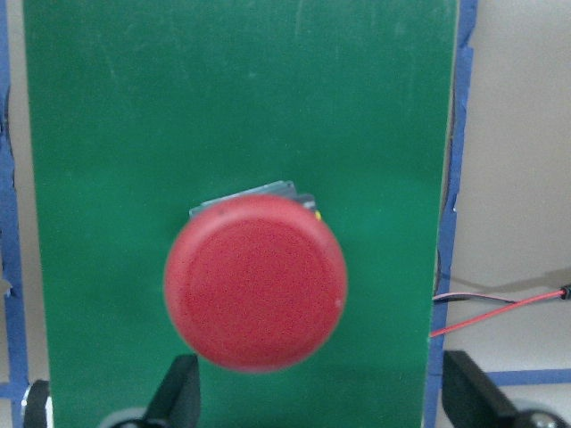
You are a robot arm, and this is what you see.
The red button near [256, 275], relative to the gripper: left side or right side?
Looks like left.
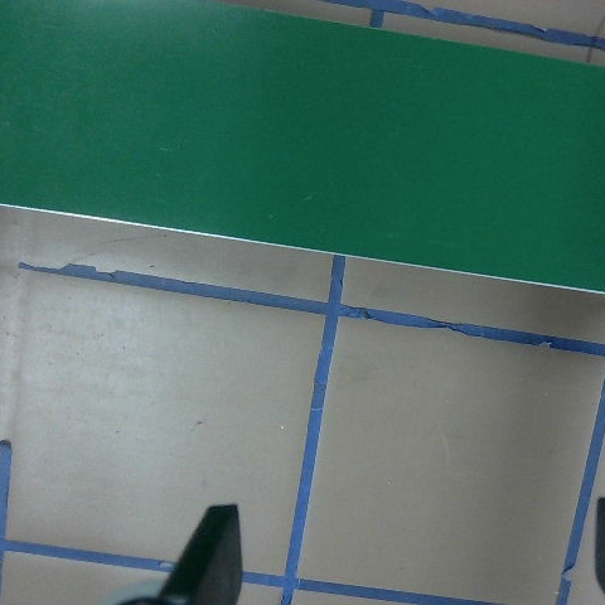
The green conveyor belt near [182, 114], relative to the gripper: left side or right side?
Looks like left.
